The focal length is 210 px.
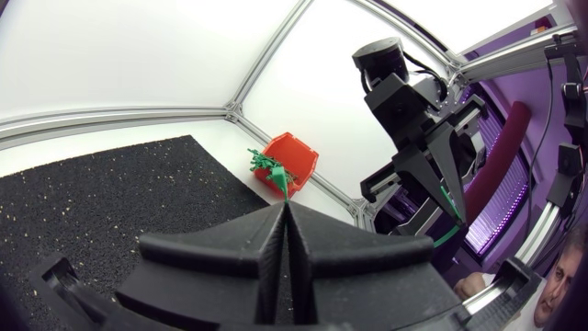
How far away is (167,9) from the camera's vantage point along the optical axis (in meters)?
0.328

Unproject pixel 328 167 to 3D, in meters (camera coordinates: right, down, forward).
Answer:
(0.177, 0.073, 0.844)

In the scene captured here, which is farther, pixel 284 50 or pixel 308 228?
pixel 284 50

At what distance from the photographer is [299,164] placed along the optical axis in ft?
2.410

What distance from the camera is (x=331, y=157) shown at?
835 mm

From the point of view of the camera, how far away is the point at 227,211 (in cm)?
39.0

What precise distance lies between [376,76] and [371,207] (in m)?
0.696

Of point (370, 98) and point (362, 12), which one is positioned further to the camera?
point (362, 12)

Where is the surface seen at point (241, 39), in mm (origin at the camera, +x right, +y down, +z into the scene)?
(-154, -386, 642)

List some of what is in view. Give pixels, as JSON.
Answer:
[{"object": "tie", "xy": [281, 184]}]

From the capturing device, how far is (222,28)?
1.737 feet

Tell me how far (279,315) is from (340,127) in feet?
2.288

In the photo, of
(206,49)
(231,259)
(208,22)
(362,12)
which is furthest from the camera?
(362,12)

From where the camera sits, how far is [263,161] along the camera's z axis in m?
0.483

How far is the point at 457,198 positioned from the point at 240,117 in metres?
0.850

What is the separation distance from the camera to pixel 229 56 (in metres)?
0.662

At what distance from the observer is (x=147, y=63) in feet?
1.279

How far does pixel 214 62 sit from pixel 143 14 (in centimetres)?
33.8
